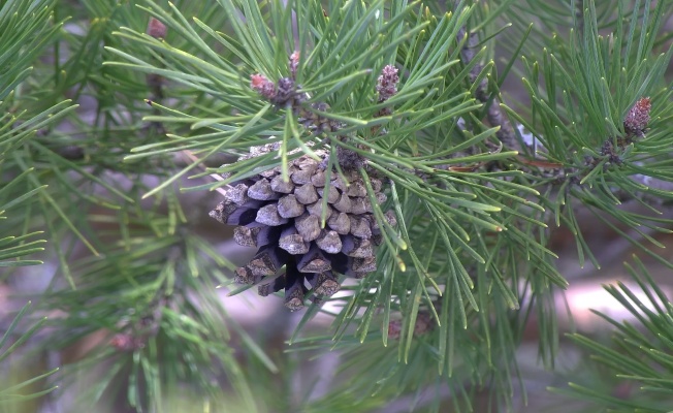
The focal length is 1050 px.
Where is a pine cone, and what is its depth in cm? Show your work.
Position in the image: (300, 227)
Edges: (210, 215), (379, 242)
Size in pixels = √((379 − 210)² + (242 − 215)²) = 171 px
Physical size ≈ 4.8 cm
Depth = focal length × physical size / size in pixels = 1050 × 4.8 / 171 = 29.5 cm
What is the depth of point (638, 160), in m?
0.316
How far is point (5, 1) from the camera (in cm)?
32.8
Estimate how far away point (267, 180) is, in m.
0.295
